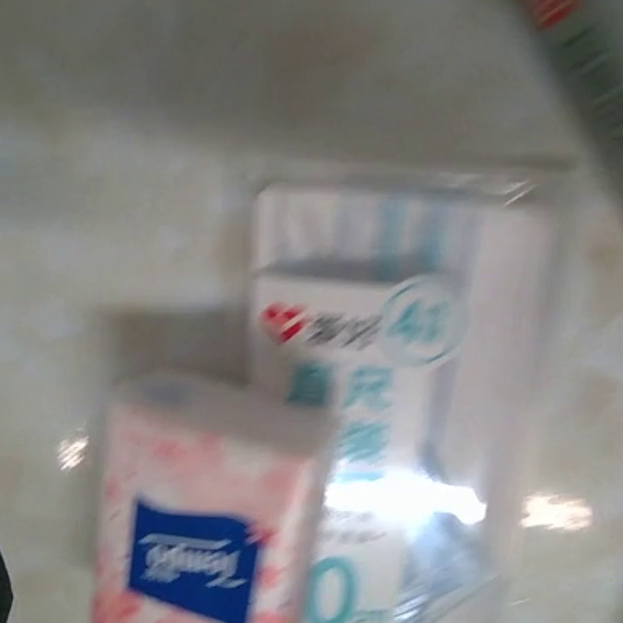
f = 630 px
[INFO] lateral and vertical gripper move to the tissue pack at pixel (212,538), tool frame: 2.4cm to the left and 3.2cm down
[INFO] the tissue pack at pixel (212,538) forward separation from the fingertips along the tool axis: 4.1cm
